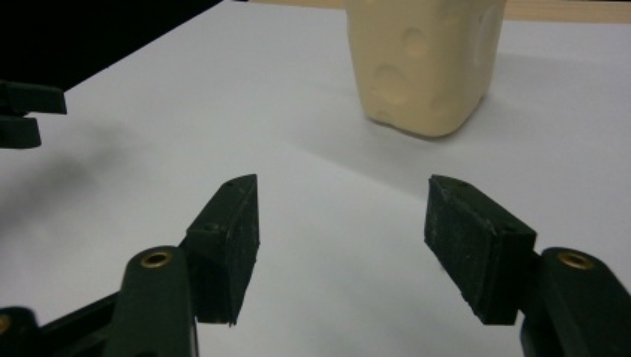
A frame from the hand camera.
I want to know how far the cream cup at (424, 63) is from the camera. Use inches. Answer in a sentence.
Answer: In camera coordinates, the cream cup at (424, 63) has a depth of 7.3 in.
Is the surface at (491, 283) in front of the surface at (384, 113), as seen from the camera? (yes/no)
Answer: Yes
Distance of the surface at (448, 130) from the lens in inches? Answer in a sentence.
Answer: Along the camera's viewing axis, the surface at (448, 130) is 8.7 in out.
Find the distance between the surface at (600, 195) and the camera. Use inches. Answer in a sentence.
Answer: In this image, the depth of the surface at (600, 195) is roughly 7.0 in.
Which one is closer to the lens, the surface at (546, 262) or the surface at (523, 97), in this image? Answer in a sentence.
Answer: In the depth comparison of the surface at (546, 262) and the surface at (523, 97), the closer one is the surface at (546, 262).
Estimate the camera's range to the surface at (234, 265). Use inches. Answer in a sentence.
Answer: Along the camera's viewing axis, the surface at (234, 265) is 2.9 in out.
